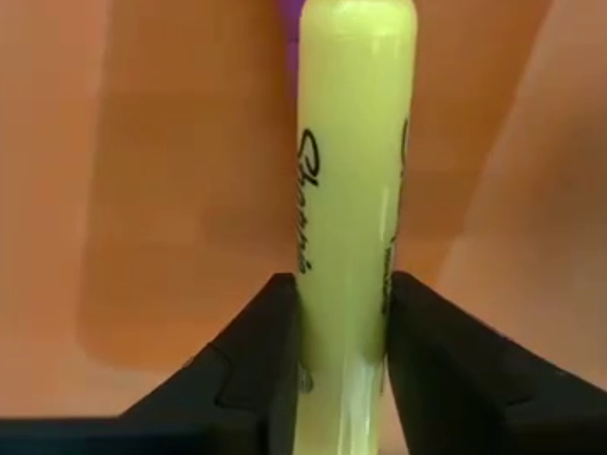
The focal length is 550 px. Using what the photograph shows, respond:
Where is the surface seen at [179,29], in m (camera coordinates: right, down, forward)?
(-0.029, -0.047, 0.128)

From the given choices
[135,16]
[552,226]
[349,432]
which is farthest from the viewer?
[552,226]

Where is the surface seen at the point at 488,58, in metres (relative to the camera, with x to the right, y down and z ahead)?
(0.049, -0.045, 0.144)

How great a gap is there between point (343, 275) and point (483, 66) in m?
0.085

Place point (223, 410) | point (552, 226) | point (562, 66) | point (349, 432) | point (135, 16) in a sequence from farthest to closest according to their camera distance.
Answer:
point (552, 226), point (562, 66), point (135, 16), point (349, 432), point (223, 410)

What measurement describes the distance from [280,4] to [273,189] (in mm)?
49

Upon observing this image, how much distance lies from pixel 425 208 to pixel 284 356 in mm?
100

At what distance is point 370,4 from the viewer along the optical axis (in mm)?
76

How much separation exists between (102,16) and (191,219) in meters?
0.056

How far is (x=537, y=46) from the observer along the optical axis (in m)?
0.144

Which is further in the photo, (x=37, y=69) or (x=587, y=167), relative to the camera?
(x=587, y=167)

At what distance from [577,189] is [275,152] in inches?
3.65

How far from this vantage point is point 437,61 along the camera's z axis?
143 millimetres

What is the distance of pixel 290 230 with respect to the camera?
158 millimetres

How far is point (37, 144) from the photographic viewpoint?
0.135 m

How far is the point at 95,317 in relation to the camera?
6.36 inches

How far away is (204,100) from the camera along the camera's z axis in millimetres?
137

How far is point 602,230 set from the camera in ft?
0.566

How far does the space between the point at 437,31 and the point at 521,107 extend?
34 millimetres

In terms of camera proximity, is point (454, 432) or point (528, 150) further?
point (528, 150)

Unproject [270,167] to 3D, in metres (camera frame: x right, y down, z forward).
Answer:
(-0.009, -0.016, 0.148)

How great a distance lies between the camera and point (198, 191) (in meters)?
0.148

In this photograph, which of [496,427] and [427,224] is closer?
[496,427]
